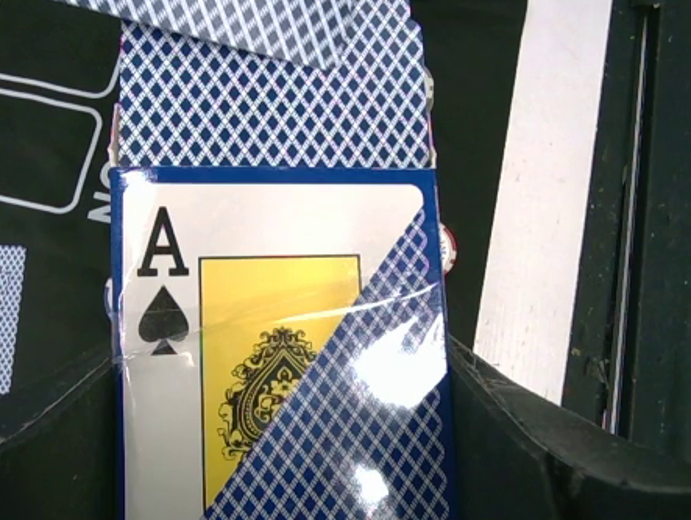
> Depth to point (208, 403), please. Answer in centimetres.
That's 10.9 cm.
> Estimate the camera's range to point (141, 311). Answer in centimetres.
11.0 cm from the camera.
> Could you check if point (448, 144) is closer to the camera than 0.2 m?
nope
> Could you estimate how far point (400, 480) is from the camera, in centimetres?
Close to 10.4 cm.
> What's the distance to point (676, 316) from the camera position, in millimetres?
It's about 388 mm away.
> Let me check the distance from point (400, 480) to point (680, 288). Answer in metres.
Around 0.352 m.
